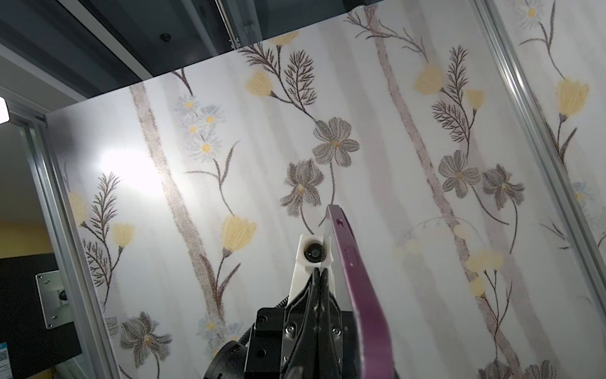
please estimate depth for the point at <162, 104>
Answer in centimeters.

Seen from the camera, the point at <162, 104> lies at a depth of 76.2 cm.

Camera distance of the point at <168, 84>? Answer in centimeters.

The distance between the lens and the point at <168, 84> is 76.8 cm.

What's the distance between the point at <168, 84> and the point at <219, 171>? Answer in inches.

In the real scene, the point at <168, 84> and the point at <219, 171> are separated by 8.6 in, point to point.

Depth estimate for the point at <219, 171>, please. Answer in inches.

Along the camera's viewing axis, the point at <219, 171> is 29.0 in out.

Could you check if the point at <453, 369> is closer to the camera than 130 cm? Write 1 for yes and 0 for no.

1

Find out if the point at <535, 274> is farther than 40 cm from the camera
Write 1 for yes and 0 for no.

1

